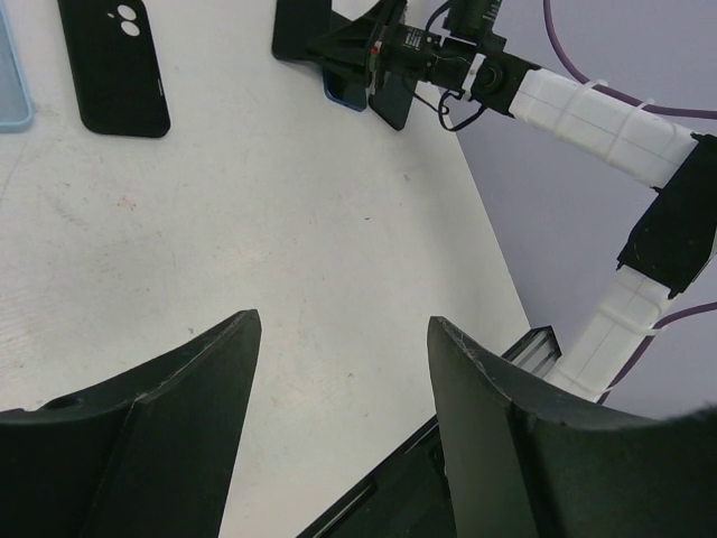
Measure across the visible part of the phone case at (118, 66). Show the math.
True size ≈ 8.1 cm
Edge pixels: (73, 76), (156, 59)
Size in the image = √((156 − 73)² + (76 − 59)²) = 85 px
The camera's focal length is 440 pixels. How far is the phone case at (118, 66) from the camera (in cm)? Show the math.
Distance = focal length × true size / size in the image = 440 × 8.1 / 85 = 41.9 cm
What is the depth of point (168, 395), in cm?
8.3
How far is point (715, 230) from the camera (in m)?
0.371
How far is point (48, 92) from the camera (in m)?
0.370
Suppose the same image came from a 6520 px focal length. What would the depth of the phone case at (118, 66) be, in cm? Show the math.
Distance = focal length × true size / size in the image = 6520 × 8.1 / 85 = 621.3 cm
